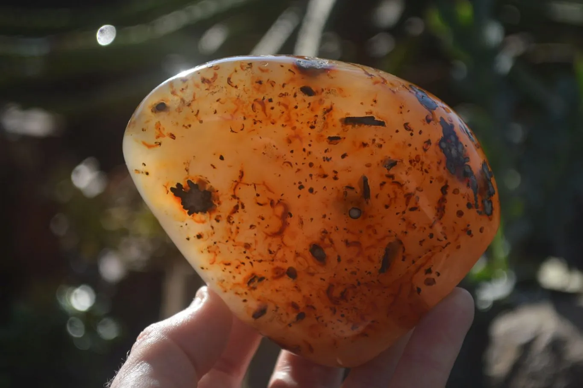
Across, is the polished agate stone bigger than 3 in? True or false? true
